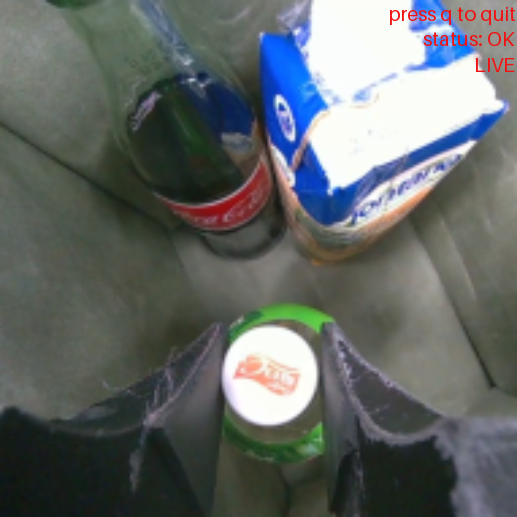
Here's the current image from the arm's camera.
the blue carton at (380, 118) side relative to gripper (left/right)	right
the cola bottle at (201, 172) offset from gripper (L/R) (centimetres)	3.0 to the left
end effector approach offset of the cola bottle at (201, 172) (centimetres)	5.9
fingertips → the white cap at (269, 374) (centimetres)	3.5
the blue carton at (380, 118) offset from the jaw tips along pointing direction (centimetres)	3.5
